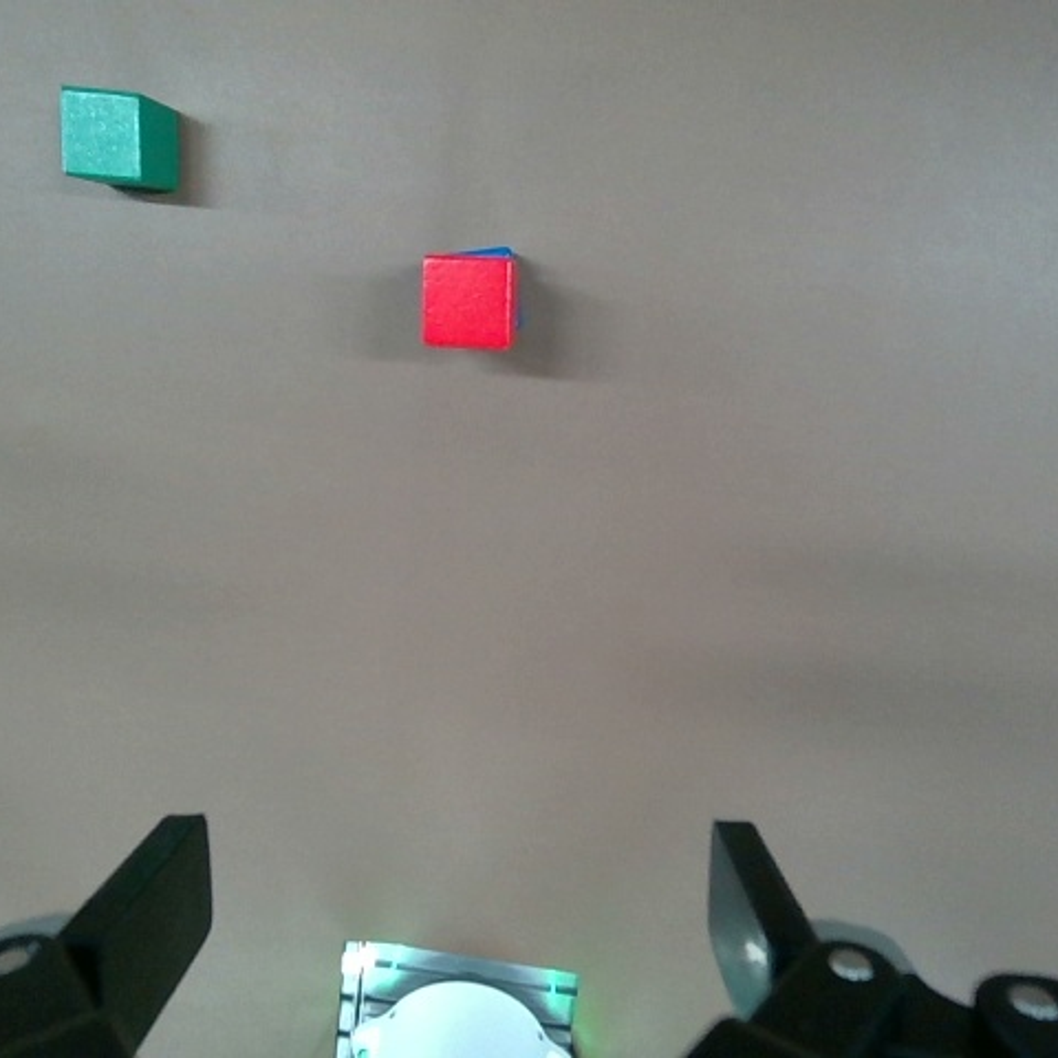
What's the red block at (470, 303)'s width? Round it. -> Roughly 5 cm.
